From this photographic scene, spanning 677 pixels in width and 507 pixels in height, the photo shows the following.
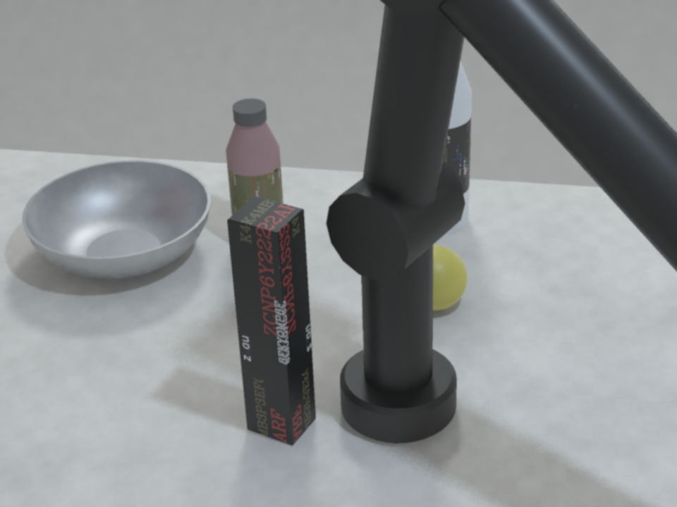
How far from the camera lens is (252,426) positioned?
3.347 ft

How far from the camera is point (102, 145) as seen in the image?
2.68m

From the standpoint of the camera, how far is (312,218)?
1282mm

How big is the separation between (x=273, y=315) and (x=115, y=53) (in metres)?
2.22

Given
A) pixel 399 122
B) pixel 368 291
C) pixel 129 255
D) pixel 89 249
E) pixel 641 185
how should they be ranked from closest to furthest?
1. pixel 641 185
2. pixel 399 122
3. pixel 368 291
4. pixel 129 255
5. pixel 89 249

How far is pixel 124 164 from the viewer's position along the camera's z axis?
1.29 meters

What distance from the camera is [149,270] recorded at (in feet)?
3.86

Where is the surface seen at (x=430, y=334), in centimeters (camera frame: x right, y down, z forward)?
(6.9, 6.1, 98.9)

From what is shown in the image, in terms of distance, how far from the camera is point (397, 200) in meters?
0.90

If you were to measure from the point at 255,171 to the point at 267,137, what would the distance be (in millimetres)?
32

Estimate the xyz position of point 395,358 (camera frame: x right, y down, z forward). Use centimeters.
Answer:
(4.3, 7.8, 98.0)

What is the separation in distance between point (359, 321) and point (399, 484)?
20.5cm

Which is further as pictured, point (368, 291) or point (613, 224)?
point (613, 224)

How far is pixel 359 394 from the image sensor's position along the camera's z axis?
1.00 metres

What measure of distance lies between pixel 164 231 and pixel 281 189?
0.428ft

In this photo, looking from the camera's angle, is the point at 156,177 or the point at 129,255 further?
the point at 156,177

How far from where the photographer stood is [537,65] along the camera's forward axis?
2.509 ft
